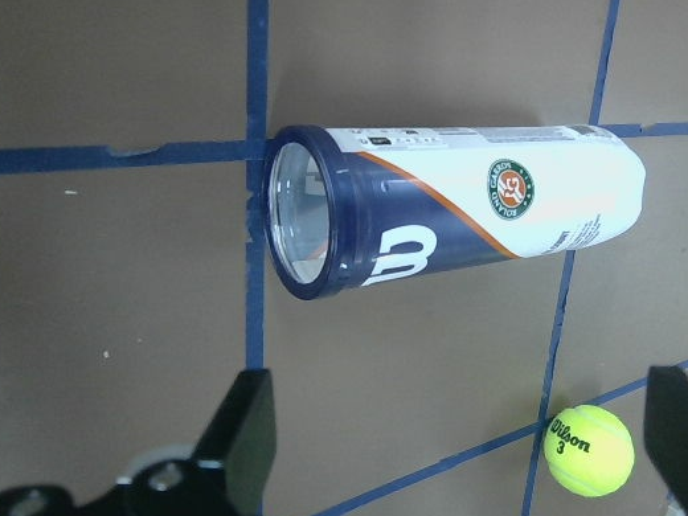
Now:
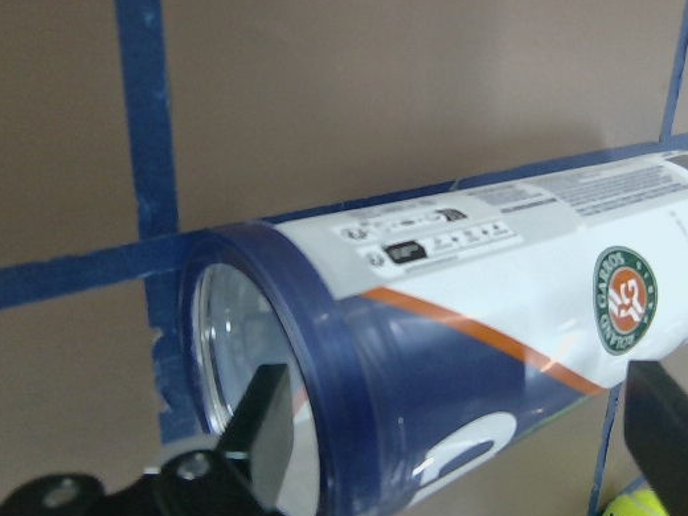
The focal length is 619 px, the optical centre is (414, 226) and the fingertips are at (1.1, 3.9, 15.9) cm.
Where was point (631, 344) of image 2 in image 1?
[515, 216]
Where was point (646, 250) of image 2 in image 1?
[527, 165]
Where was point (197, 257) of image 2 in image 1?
[275, 147]
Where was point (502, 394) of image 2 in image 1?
[426, 216]
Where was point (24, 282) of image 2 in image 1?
[189, 151]
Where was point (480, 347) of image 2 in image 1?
[414, 188]
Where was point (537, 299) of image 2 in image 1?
[451, 174]
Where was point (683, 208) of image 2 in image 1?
[562, 148]
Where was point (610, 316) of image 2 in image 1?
[498, 194]
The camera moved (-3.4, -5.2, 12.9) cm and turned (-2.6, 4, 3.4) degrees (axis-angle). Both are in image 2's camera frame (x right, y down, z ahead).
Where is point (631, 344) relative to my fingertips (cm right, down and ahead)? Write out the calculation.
Match in image 1: (515, 216)
Lens distortion: small
Without the rotation = (515, 216) rotated by (2.6, -4, -3.4) degrees = (470, 183)
Shift in x = 470 - 631 = -161 px
Pixels from centre = 470 - 414 = 56 px
Depth = (focal length · move right - pixels from centre · move ahead) / shift = (619 · (-3.4) - 56 · 12.9) / (-161) = (-2104.6 - 722.4) / (-161) = -2827 / (-161) = 17.6 cm
Right of the camera = (x - centre x) · depth / focal length = (631 - 414) · 17.6 / 619 = 6.2 cm
Down from the camera = (y - centre y) · depth / focal length = (344 - 226) · 17.6 / 619 = 3.4 cm
Offset = (right, down, depth) - fingertips = (6.2, 3.4, 17.6) - (1.1, 3.9, 15.9) = (5.1, -0.5, 1.7) cm
Between the fingers? no
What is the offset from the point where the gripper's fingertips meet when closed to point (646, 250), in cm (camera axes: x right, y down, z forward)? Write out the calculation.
Match in image 1: (527, 165)
Lens distortion: small
Without the rotation = (527, 165) rotated by (2.6, -4, -3.4) degrees = (479, 132)
Shift in x = 479 - 646 = -167 px
Pixels from centre = 479 - 414 = 65 px
Depth = (focal length · move right - pixels from centre · move ahead) / shift = (619 · (-3.4) - 65 · 12.9) / (-167) = (-2104.6 - 838.5) / (-167) = -2943.1 / (-167) = 17.6 cm
Right of the camera = (x - centre x) · depth / focal length = (646 - 414) · 17.6 / 619 = 6.6 cm
Down from the camera = (y - centre y) · depth / focal length = (250 - 226) · 17.6 / 619 = 0.7 cm
Offset = (right, down, depth) - fingertips = (6.6, 0.7, 17.6) - (1.1, 3.9, 15.9) = (5.5, -3.2, 1.7) cm
Between the fingers? no
